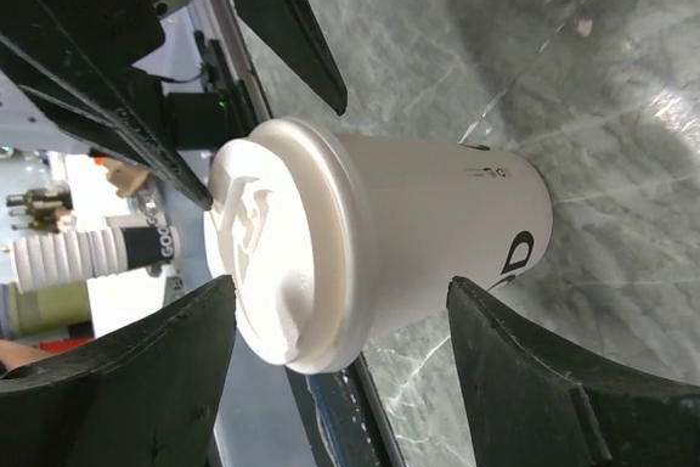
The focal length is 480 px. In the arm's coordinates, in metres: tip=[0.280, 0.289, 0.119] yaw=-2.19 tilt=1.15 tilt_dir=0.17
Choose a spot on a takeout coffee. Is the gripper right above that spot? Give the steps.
Takeout coffee: pixel (411, 241)
Where the gripper would land: (477, 261)
Error right in the picture ~ 0.008 m, after correcting for the viewing angle (in raw pixels, the point is left of the landing spot)
Error up in the picture ~ 0.013 m
Picture right, in the arm's axes = (cos(yaw), sin(yaw)) = (cos(-2.19), sin(-2.19)) = (-0.580, -0.814)
Picture up, in the arm's axes = (-sin(yaw), cos(yaw)) = (0.814, -0.580)
Move = error right * picture right + error up * picture up = 0.008 * (-0.580, -0.814) + 0.013 * (0.814, -0.580) = (0.006, -0.014) m
Target = tip + move = (0.280, 0.289) + (0.006, -0.014) = (0.286, 0.275) m
Length of the move = sqrt(0.006**2 + (-0.014)**2) = 0.015 m
Lined up (within 0.02 m)? 0.015 < 0.02, so yes
